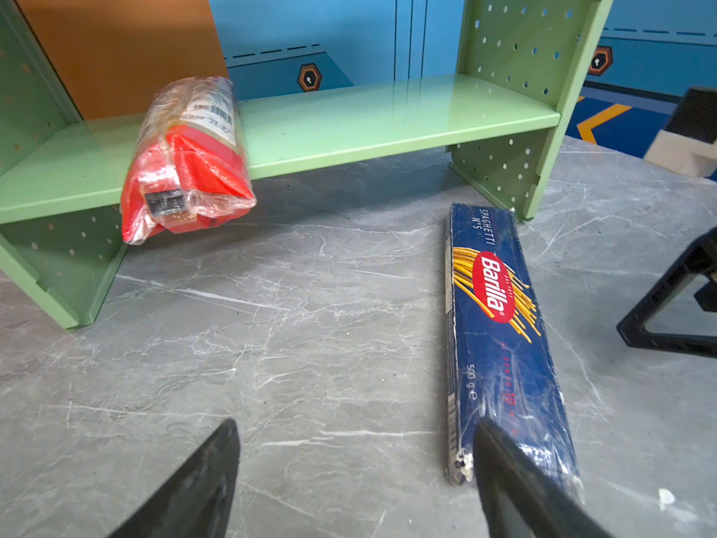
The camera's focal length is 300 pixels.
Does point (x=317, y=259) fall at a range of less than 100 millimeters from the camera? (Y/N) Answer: N.
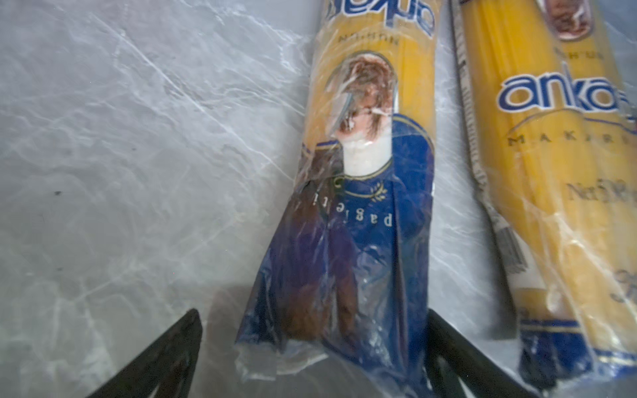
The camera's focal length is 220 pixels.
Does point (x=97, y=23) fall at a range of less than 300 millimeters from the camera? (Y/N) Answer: Y.
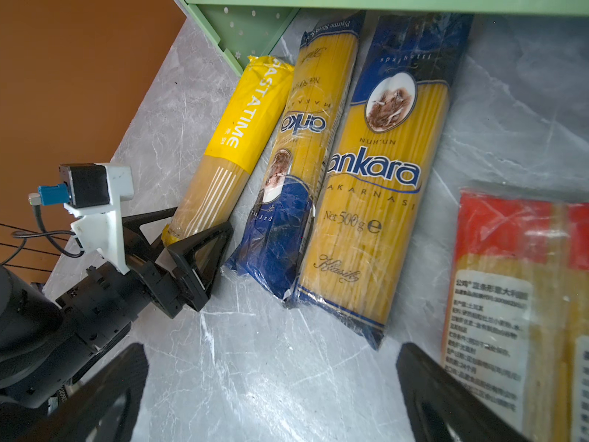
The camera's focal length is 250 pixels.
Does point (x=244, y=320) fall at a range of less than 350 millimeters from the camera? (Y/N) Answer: Y.
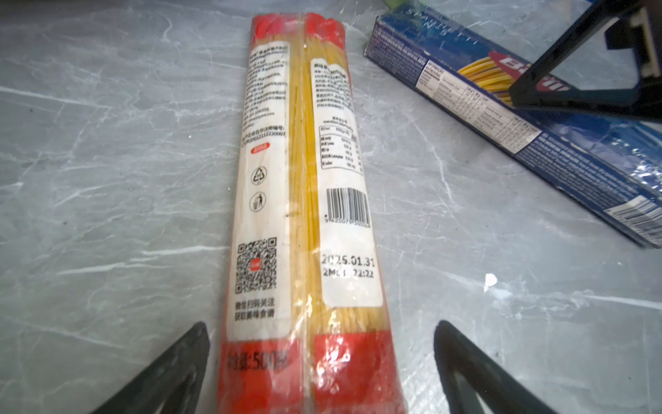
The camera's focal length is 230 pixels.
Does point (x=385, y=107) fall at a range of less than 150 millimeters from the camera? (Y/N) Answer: N.
